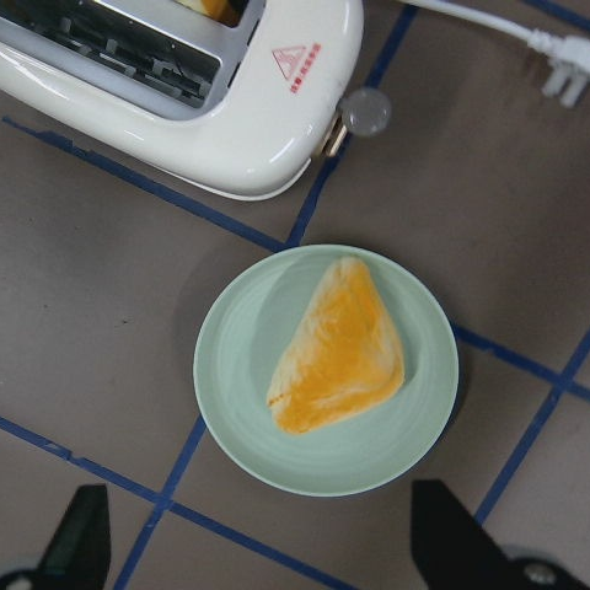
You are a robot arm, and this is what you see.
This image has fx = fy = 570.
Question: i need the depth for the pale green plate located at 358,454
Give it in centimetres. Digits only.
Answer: 45.7

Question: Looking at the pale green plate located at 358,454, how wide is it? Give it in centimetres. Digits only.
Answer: 20.0

